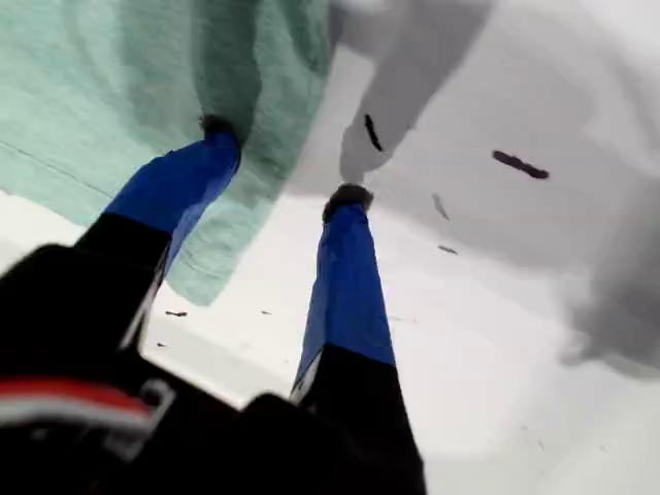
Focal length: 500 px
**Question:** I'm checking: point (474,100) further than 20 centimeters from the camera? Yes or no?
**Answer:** no

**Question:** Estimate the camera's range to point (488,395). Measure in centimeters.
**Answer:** The depth is 20.4 centimeters.

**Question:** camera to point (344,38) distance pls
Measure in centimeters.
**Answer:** 13.1 centimeters.

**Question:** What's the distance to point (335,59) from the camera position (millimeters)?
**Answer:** Close to 136 millimeters.

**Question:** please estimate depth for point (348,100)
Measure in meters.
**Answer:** Point (348,100) sits about 0.142 meters away.

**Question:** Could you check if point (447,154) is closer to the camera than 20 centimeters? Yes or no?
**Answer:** yes

